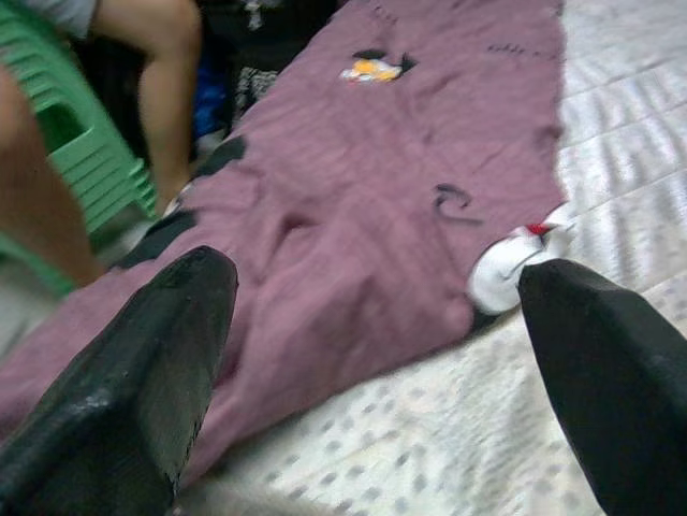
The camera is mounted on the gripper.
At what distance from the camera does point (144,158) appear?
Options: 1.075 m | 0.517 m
1.075 m
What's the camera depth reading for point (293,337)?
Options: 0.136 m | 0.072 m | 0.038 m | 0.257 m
0.257 m
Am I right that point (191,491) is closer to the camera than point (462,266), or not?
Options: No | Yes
Yes
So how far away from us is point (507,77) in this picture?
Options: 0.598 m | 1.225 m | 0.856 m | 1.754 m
0.598 m
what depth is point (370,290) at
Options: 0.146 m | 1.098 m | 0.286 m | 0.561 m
0.286 m
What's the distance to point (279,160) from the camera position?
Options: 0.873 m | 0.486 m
0.486 m
